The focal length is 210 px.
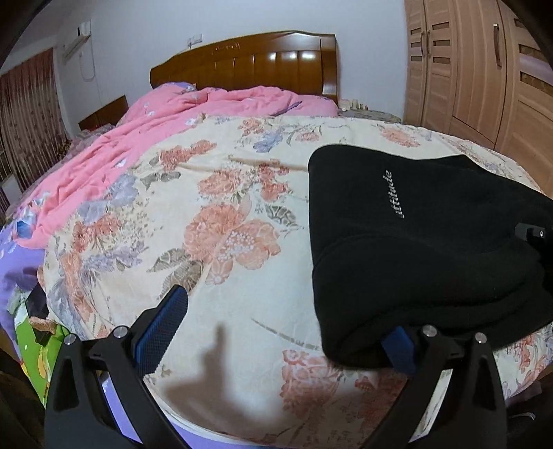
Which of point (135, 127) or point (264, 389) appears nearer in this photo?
point (264, 389)

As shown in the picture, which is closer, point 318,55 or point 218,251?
point 218,251

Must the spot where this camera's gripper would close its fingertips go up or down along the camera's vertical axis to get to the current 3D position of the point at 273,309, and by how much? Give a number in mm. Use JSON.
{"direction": "down", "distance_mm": 25}

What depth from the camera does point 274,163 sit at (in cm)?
30.5

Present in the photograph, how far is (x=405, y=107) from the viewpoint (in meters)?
1.346

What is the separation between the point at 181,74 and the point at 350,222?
215.4 cm

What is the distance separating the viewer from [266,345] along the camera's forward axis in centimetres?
12.9

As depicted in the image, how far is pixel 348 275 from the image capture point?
11.0 centimetres

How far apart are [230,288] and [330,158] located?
0.160 meters

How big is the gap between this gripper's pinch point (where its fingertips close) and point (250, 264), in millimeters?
54

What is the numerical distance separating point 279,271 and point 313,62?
1702mm

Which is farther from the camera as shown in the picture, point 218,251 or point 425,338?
point 218,251

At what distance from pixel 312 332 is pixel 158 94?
1.833 m

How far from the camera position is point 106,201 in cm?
26.4

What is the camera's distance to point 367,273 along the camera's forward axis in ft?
0.345

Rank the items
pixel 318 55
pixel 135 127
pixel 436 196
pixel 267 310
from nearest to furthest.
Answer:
1. pixel 267 310
2. pixel 436 196
3. pixel 135 127
4. pixel 318 55

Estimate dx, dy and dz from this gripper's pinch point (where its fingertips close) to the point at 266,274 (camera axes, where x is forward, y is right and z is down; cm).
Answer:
(4.2, -0.7, 0.3)

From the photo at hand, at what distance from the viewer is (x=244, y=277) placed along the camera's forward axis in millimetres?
170

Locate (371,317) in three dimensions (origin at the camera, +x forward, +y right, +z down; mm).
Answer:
(89, 47, 44)

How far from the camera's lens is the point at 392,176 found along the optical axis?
0.188 m

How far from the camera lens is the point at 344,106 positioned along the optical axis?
1.459m

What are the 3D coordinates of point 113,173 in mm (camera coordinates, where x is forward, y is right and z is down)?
(476, -470, -159)

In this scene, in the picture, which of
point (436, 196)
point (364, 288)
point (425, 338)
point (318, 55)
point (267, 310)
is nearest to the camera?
point (425, 338)

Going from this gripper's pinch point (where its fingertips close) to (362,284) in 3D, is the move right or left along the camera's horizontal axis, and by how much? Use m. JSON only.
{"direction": "right", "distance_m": 0.045}

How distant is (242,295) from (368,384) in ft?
0.376

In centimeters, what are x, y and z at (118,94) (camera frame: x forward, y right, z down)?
(176.4, -201.4, -170.9)

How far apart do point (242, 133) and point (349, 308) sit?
1.492 ft
